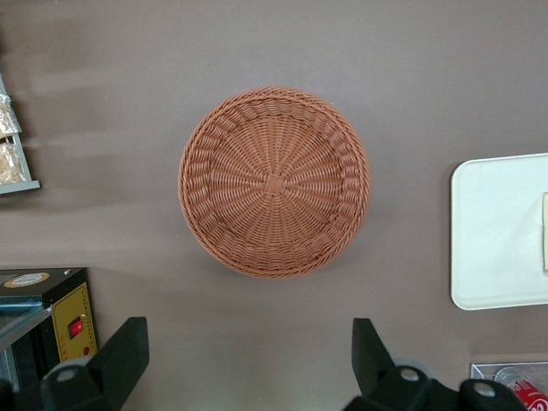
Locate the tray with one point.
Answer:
(500, 234)

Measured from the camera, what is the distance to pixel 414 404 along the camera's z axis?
89 mm

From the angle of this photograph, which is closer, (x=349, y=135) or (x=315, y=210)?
(x=349, y=135)

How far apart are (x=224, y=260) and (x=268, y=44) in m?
0.349

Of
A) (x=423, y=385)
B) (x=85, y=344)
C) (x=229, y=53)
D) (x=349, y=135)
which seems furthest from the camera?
(x=85, y=344)

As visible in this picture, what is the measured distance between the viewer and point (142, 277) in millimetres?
623

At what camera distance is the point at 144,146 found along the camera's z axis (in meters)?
0.581

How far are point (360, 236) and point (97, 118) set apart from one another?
48.3 cm

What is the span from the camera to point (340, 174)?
561 mm

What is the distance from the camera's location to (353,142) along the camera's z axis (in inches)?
20.07

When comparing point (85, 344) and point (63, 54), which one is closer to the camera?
point (63, 54)

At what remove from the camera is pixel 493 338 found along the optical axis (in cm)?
62.0

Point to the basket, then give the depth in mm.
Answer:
(274,181), 568 mm

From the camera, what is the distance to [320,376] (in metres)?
0.646

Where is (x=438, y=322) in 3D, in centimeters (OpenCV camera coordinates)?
(29.9, 21.2, 61.9)

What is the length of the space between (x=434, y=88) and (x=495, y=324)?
0.435 metres

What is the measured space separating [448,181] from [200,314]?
49.2 cm

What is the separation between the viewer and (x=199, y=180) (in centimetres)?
55.8

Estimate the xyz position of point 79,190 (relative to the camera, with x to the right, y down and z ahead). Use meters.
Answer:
(-0.335, -0.025, 0.599)
